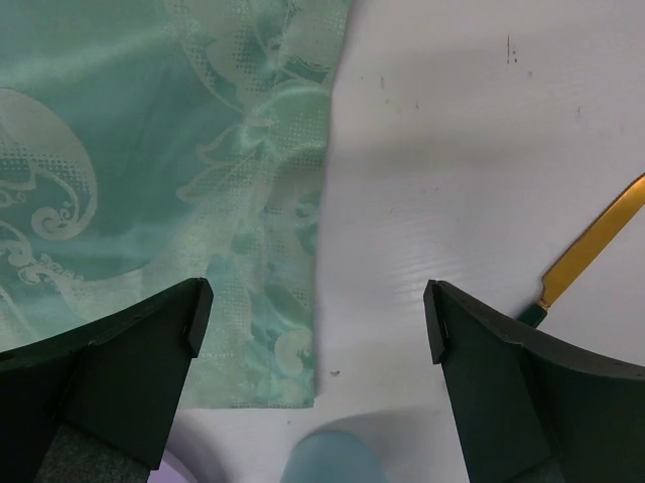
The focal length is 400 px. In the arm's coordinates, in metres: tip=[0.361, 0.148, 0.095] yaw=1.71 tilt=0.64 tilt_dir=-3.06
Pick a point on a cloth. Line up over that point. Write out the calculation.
Cloth: pixel (164, 123)
Spot straight below the gripper: (315, 241)
Error right in the image ≈ -0.076 m
Error up in the image ≈ 0.063 m
Image right, in the arm's axes = (cos(yaw), sin(yaw)) = (cos(1.71), sin(1.71)) = (-0.139, 0.990)
Image up, in the arm's axes = (-sin(yaw), cos(yaw)) = (-0.990, -0.139)
Move = error right · image right + error up · image up = -0.076 · (-0.139, 0.990) + 0.063 · (-0.990, -0.139) = (-0.052, -0.084) m
Goal = tip + move = (0.361, 0.148) + (-0.052, -0.084) = (0.309, 0.064) m
Distance to move = √((-0.052)² + (-0.084)²) = 0.099 m
Already lined up (within 0.02 m)? 0.099 ≥ 0.02, so no
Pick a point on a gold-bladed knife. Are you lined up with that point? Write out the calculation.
Gold-bladed knife: pixel (597, 236)
Spot straight below the gripper: (315, 241)
Error right in the image ≈ 0.173 m
Error up in the image ≈ -0.001 m
Image right, in the arm's axes = (cos(yaw), sin(yaw)) = (cos(1.71), sin(1.71)) = (-0.139, 0.990)
Image up, in the arm's axes = (-sin(yaw), cos(yaw)) = (-0.990, -0.139)
Move = error right · image right + error up · image up = 0.173 · (-0.139, 0.990) + (-0.001) · (-0.990, -0.139) = (-0.023, 0.171) m
Goal = tip + move = (0.361, 0.148) + (-0.023, 0.171) = (0.338, 0.319) m
Distance to move = √((-0.023)² + 0.171²) = 0.173 m
Lined up (within 0.02 m)? 0.173 ≥ 0.02, so no
